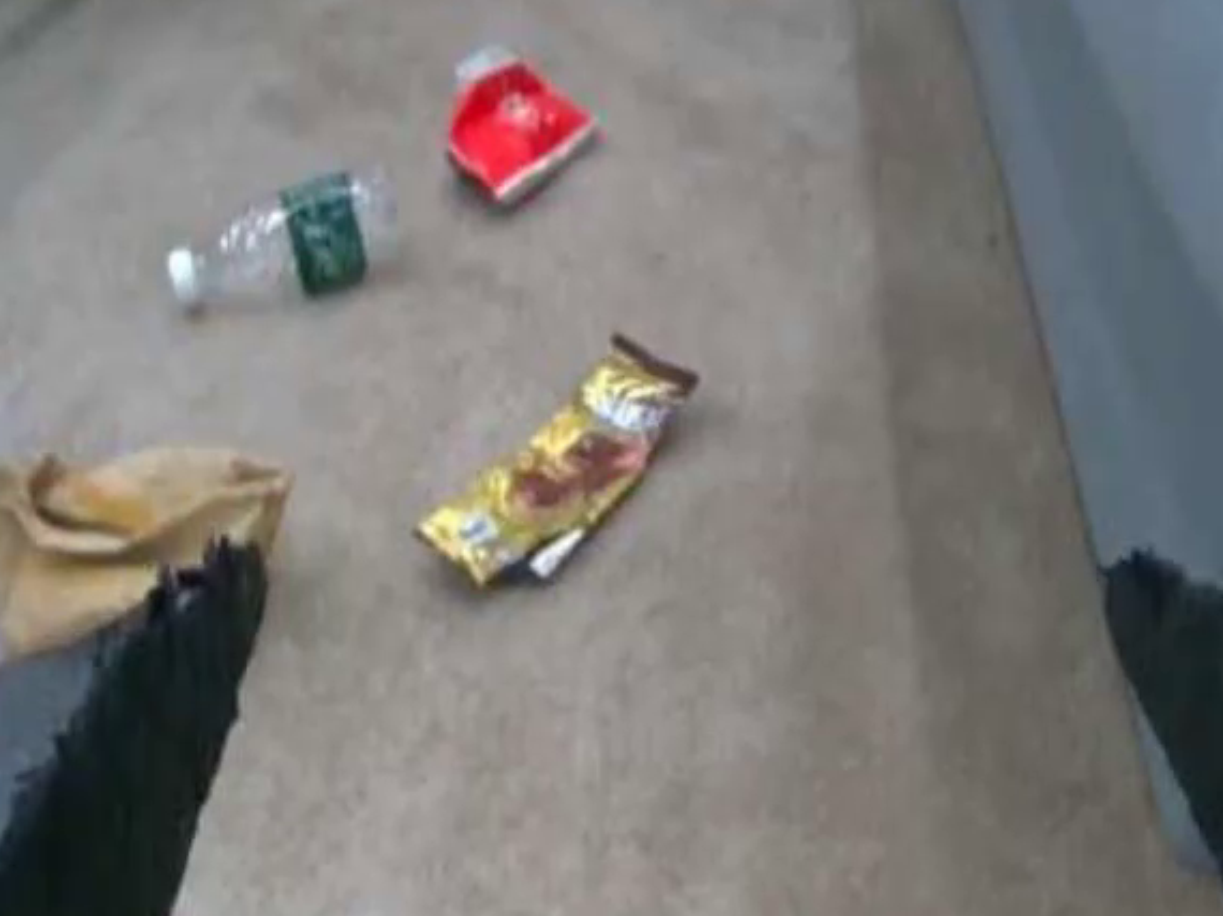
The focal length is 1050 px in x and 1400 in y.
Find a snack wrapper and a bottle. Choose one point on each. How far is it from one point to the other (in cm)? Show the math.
Snack wrapper: at (533, 509), depth ≈ 65.5 cm
Bottle: at (325, 230), depth ≈ 82.0 cm
Gap across the image ≈ 24.7 cm
Depth gap = 82.0 − 65.5 = 16.5 cm
Straight-line distance = √(gap across the image² + depth gap²) = √(24.7² + 16.5²) = 29.7 cm
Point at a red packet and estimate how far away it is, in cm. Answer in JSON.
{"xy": [518, 127], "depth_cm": 94.2}
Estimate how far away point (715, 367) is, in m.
0.766
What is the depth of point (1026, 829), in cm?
51.5
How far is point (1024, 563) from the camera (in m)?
0.630
